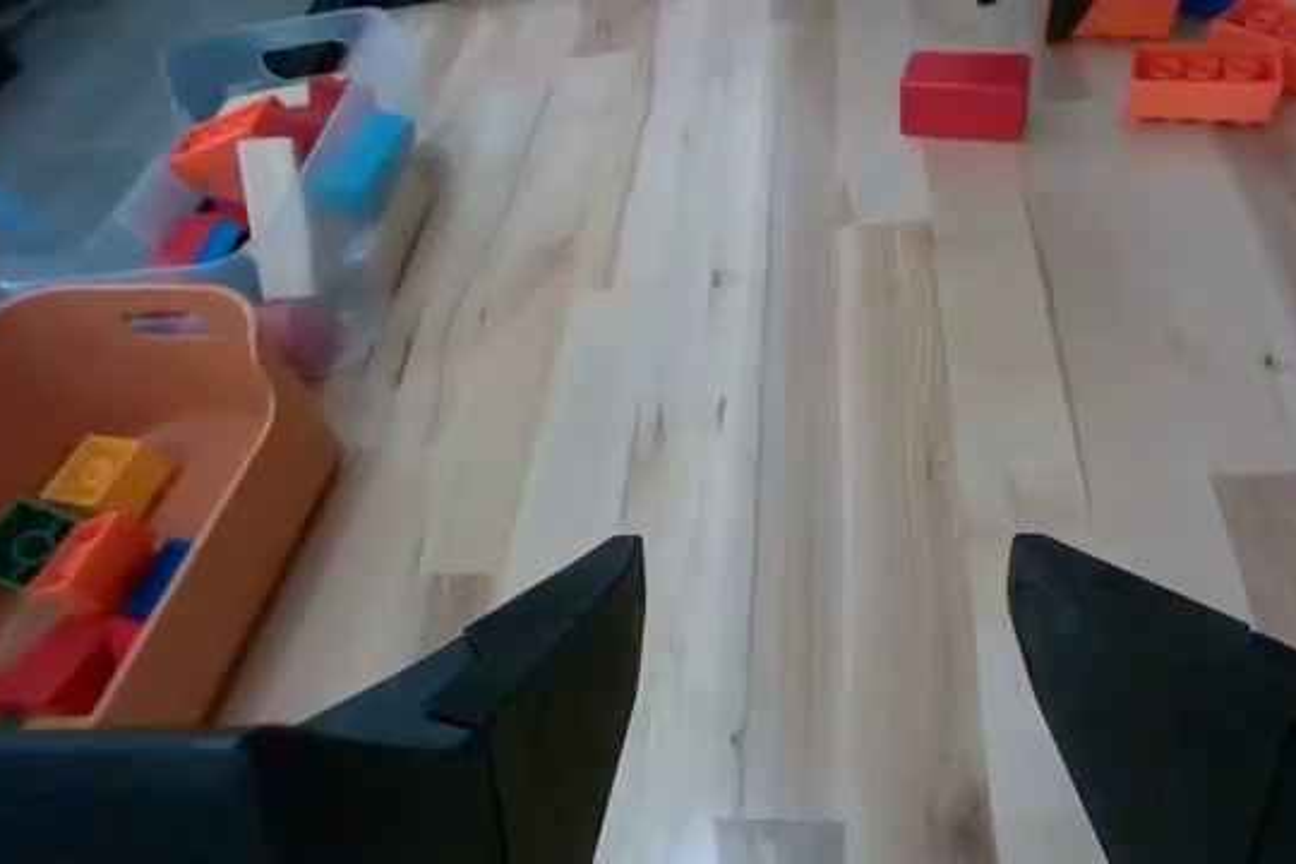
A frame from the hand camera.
1. False or true: from the camera, it is false that the small orange-red block at (104, 555) is left of the small red block at (963, 87)?
false
2. Drawing a vertical divider line midway between the small orange-red block at (104, 555) and the small red block at (963, 87), which side of it is the small red block at (963, 87) on, right or left?
right
3. Would a line sliding down from the top of the photo reach the small red block at (963, 87) before the small orange-red block at (104, 555)?
yes
4. Scanning this photo from bottom to top, which of the small red block at (963, 87) or the small orange-red block at (104, 555) do you reach last?
the small red block
